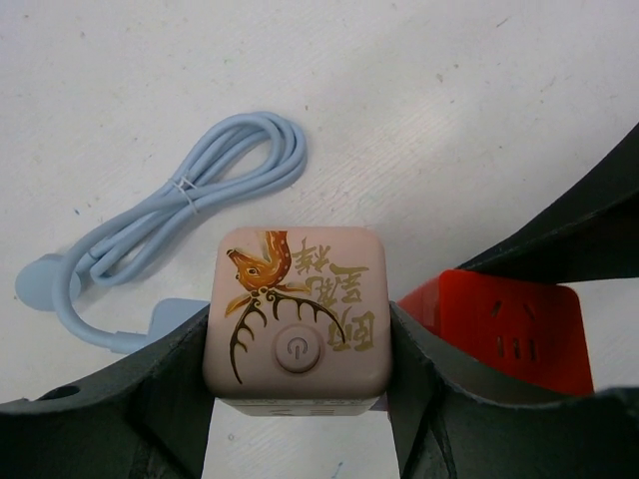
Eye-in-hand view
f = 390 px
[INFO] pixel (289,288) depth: 12 cm.
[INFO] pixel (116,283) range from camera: 28 cm.
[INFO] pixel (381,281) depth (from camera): 12 cm.
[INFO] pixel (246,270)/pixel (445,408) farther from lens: Pixel (246,270).
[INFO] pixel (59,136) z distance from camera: 29 cm.
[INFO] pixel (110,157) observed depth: 29 cm.
